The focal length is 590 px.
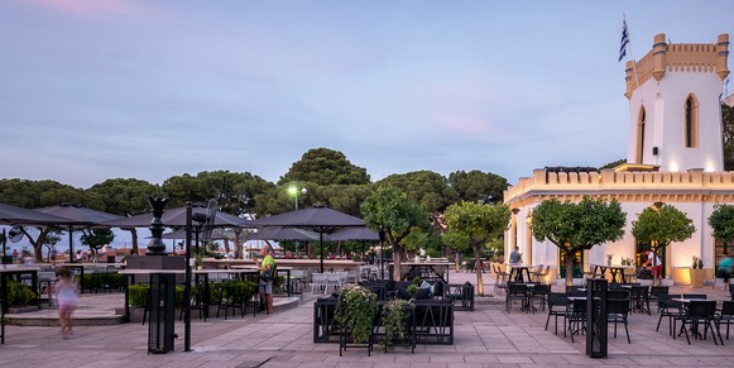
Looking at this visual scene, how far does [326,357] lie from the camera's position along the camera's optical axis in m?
8.42

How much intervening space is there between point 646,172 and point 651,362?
21.5 m

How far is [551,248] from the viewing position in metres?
26.9

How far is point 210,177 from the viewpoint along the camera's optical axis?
145ft

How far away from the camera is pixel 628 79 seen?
1319 inches

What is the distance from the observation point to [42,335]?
1037 cm

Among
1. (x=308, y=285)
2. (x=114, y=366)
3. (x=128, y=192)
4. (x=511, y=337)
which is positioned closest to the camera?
(x=114, y=366)

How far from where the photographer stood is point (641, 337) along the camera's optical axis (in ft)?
33.9

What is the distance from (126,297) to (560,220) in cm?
1106

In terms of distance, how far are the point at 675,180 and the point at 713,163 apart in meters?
4.11

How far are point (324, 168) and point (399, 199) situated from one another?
35382 millimetres

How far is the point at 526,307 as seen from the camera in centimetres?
1435

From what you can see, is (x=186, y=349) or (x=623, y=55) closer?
(x=186, y=349)

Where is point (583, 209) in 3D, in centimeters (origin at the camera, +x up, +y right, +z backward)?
(-71, 603, -1619)

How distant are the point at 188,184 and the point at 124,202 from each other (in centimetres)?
611

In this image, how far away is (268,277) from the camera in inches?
638

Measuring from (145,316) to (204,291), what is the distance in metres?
1.21

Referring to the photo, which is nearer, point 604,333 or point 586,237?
point 604,333

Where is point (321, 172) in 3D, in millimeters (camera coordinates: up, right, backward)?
(955, -3830, -50783)

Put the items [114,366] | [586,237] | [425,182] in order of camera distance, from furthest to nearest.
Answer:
[425,182], [586,237], [114,366]

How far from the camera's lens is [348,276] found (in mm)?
19002

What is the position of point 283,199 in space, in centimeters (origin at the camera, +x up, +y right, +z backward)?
(-108, -578, -4160)

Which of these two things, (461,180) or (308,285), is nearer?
(308,285)
